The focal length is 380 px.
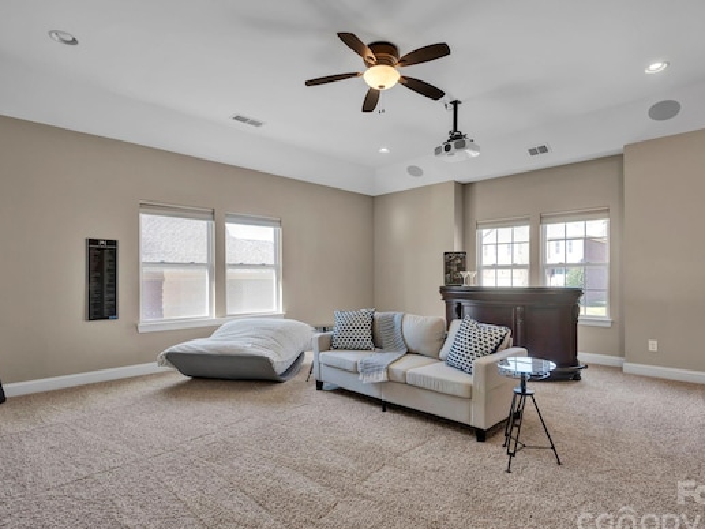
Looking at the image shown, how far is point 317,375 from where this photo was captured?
4.28 metres

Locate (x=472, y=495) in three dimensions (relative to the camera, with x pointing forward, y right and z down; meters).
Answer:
(2.14, 0.69, 1.33)

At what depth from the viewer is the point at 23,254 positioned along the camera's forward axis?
4318 millimetres

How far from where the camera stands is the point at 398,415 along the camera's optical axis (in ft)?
11.3

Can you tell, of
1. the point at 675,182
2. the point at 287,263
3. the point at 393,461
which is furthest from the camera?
the point at 287,263

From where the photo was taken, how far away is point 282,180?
21.1 ft

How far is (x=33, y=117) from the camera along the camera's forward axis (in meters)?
4.32

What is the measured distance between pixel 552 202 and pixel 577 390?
9.22 ft

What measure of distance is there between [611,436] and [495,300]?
2161mm

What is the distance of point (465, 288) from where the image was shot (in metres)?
5.01

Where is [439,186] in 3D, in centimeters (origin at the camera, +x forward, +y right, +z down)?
(660, 155, -137)

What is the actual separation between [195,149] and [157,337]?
2530mm

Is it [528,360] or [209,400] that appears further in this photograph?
[209,400]

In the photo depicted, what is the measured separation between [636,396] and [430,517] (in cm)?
308

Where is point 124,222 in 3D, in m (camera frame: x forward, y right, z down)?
(4.94, -2.76, -0.51)

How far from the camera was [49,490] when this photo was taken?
7.89 feet

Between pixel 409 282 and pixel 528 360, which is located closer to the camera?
pixel 528 360

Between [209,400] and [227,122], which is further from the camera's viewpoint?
[227,122]

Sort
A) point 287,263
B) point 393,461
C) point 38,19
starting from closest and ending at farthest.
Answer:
point 393,461
point 38,19
point 287,263

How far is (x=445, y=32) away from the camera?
3138mm

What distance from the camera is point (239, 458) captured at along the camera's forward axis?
2.71m

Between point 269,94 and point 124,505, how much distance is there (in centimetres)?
386

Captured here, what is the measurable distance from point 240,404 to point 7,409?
2.12 m
